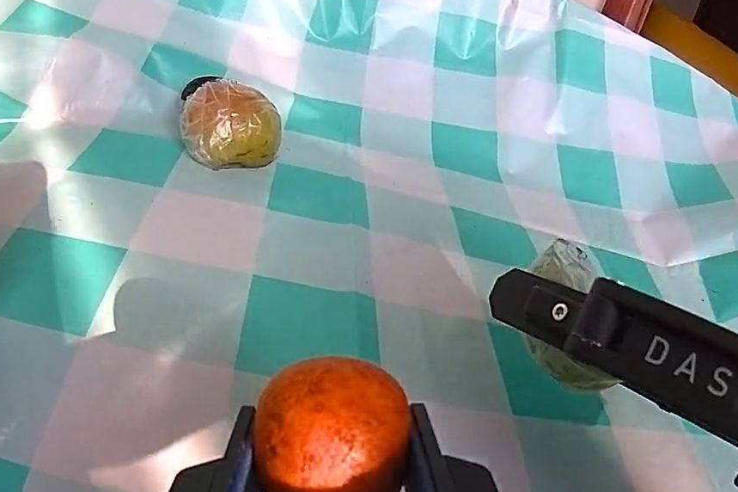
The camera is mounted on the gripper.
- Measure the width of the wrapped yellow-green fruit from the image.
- The real-world width of the wrapped yellow-green fruit is close to 2.4 inches.
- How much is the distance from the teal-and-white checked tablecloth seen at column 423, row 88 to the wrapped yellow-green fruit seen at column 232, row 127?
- Measured in 3D, the distance from the teal-and-white checked tablecloth to the wrapped yellow-green fruit is 8.1 inches.
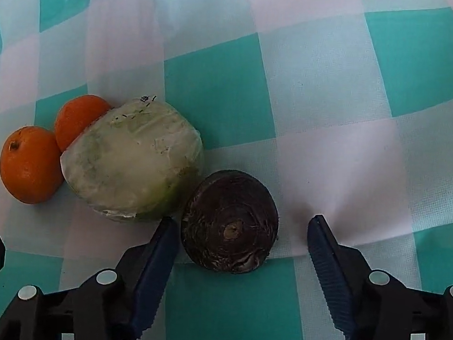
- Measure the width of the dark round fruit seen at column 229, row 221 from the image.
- The real-world width of the dark round fruit seen at column 229, row 221 is close to 1.5 inches.
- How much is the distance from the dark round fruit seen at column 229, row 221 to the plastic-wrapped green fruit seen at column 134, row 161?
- Measured in 3D, the distance from the dark round fruit seen at column 229, row 221 to the plastic-wrapped green fruit seen at column 134, row 161 is 1.8 inches.
